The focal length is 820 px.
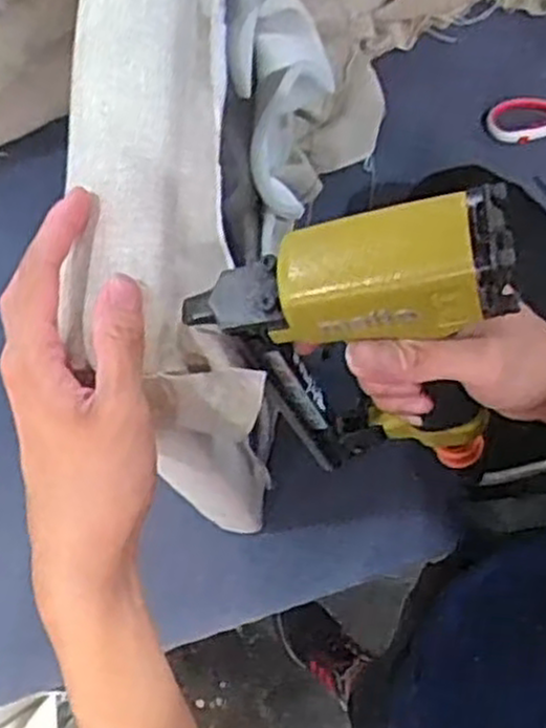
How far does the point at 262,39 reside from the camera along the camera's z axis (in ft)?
2.463

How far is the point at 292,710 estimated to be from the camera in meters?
1.404

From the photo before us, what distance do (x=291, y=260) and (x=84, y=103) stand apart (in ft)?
0.466

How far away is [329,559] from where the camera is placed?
772 mm

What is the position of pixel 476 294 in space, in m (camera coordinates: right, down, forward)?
(0.079, -0.026, 0.327)

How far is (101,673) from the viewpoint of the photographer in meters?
0.314

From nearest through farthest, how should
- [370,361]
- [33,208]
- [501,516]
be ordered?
[370,361]
[501,516]
[33,208]

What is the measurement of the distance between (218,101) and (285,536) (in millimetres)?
430

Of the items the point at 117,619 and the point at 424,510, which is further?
the point at 424,510

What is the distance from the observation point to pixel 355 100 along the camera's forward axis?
858 mm

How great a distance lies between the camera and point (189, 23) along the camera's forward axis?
0.447m

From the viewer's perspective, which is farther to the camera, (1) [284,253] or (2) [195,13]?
(2) [195,13]

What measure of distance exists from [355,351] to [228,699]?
122.6 centimetres

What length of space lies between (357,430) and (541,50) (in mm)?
614

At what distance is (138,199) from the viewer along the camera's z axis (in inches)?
15.21

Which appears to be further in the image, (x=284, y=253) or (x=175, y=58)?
(x=175, y=58)

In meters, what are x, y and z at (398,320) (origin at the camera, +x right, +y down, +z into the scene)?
(0.051, -0.017, 0.341)

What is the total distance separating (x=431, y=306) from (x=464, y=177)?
0.510m

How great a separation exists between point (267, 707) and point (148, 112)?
124.0cm

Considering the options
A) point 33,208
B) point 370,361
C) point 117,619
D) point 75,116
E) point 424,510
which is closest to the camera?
point 117,619

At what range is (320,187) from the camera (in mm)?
858

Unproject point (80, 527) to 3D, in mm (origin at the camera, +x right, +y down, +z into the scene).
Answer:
(-76, 65, 320)

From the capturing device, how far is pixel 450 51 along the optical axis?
0.914 meters
